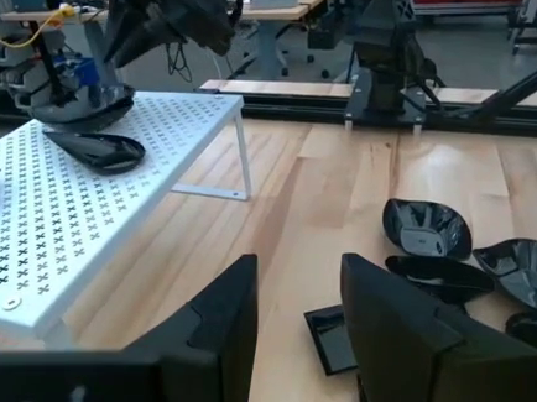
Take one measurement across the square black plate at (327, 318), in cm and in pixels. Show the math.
Actual size ≈ 5.6 cm
Edge pixels: (322, 309), (339, 373)
Size in pixels = √((339 - 322)² + (373 - 309)²) = 66 px
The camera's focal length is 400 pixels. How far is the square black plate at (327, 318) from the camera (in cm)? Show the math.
Distance = focal length · actual size / size in pixels = 400 · 5.6 / 66 = 33.9 cm
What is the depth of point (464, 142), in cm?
59.6
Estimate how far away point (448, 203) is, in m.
0.483
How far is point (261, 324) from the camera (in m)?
0.362
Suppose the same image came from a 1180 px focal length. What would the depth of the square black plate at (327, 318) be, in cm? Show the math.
Distance = focal length · actual size / size in pixels = 1180 · 5.6 / 66 = 100.1 cm
